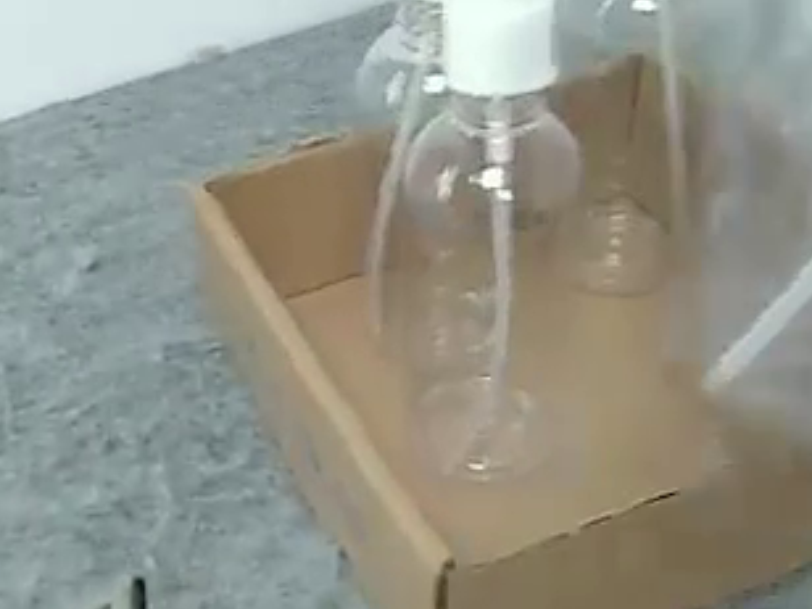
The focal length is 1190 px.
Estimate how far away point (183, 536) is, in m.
0.319
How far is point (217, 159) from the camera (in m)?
0.457
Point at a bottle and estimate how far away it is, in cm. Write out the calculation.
Pixel: (494, 172)
Edges: (406, 170), (577, 185)
Apparent span = √((577 - 406)² + (185 - 170)²) = 172 px
True span ≈ 3.9 cm
Depth = focal length · true span / apparent span = 1190 · 3.9 / 172 = 27.0 cm
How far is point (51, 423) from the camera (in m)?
0.357
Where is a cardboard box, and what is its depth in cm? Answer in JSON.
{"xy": [494, 586], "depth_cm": 24.6}
